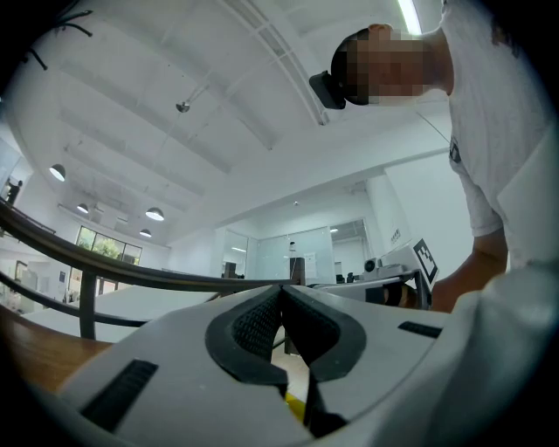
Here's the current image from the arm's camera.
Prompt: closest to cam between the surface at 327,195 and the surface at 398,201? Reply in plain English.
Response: The surface at 398,201.

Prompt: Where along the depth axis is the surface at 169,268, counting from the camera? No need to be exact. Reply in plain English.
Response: Estimated at 6.1 m.

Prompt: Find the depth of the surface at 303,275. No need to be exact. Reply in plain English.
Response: The surface at 303,275 sits about 1.8 m away.

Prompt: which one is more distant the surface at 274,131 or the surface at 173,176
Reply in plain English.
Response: That's the surface at 173,176.

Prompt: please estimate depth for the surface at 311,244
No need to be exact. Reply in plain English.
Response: It's about 4.3 m away.

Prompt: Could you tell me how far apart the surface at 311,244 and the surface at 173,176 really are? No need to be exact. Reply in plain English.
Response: My estimate is 5.5 m.

